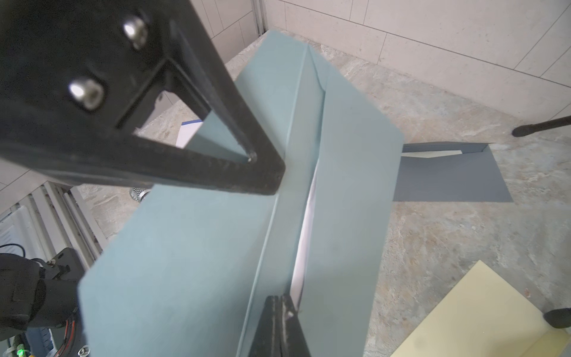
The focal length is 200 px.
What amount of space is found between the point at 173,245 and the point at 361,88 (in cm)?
53.9

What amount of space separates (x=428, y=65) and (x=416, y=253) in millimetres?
383

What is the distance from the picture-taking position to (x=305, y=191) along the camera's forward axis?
0.105 m

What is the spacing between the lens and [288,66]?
0.100 metres

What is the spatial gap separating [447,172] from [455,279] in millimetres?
175

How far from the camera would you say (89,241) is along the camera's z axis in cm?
40.4

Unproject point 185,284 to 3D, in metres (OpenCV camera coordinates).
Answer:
(-0.034, 0.033, 0.075)

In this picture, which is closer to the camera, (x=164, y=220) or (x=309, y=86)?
(x=164, y=220)

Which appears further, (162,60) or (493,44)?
(493,44)

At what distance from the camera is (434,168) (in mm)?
374

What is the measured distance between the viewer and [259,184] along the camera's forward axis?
0.271ft

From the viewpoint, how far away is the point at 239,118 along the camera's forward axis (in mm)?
75

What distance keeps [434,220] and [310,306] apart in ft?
1.120

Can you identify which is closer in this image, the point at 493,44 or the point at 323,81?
the point at 323,81

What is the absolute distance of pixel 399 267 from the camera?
31.3 cm

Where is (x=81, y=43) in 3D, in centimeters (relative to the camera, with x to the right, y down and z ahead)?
(-4.8, -3.4, 5.0)

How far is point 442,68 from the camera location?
0.425 m

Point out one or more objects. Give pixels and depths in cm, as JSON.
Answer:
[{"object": "dark grey envelope", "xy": [448, 176], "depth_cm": 36.3}]
